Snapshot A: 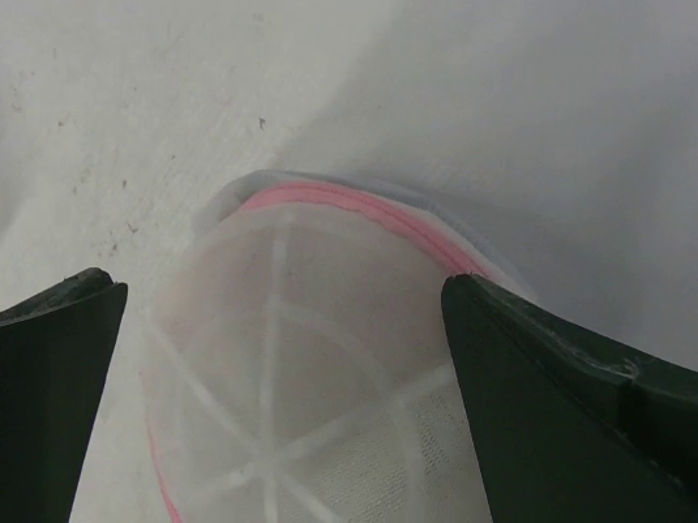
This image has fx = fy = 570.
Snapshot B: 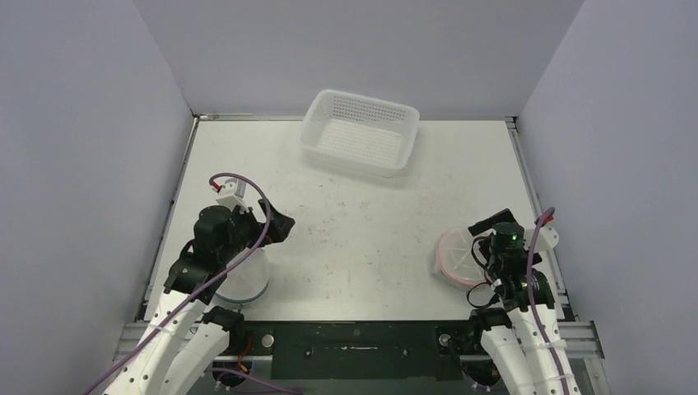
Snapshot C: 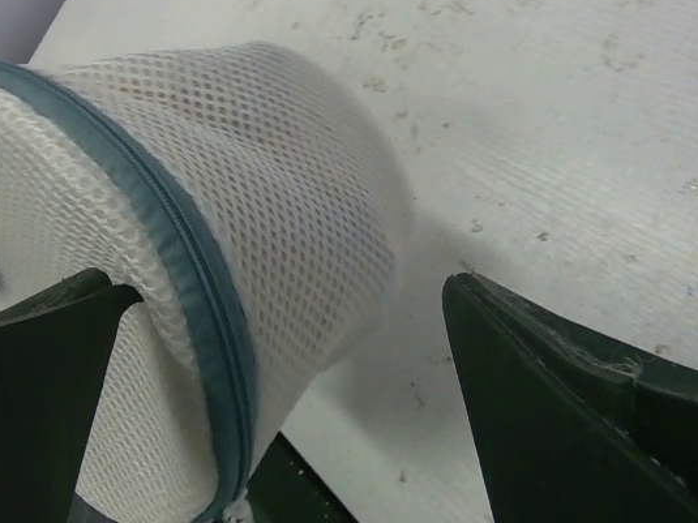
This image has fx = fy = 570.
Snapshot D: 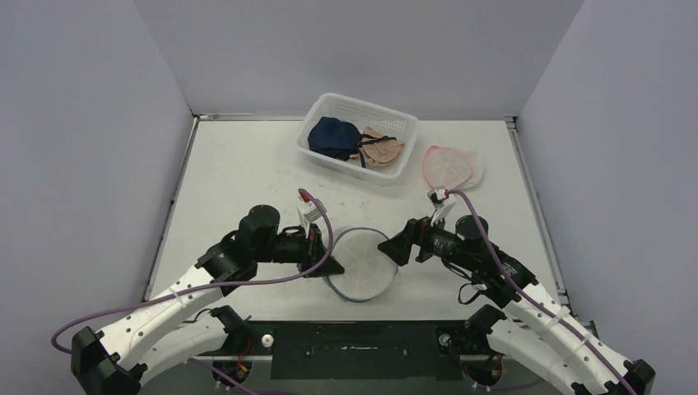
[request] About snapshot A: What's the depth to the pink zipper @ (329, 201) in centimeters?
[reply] 16.5 centimetres
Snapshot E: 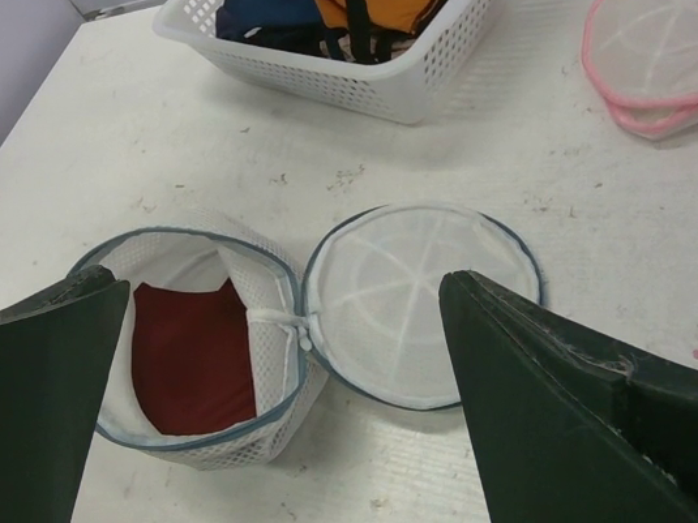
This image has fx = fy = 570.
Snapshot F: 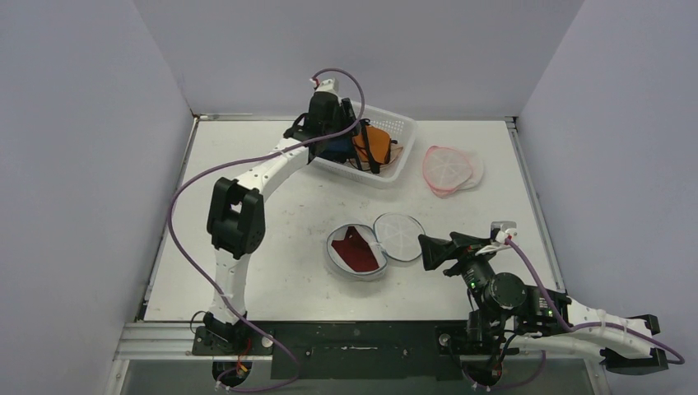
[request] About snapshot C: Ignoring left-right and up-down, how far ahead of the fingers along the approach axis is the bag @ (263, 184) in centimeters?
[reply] 2.7 centimetres
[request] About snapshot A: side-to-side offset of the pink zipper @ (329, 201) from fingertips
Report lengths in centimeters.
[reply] 1.4 centimetres to the right
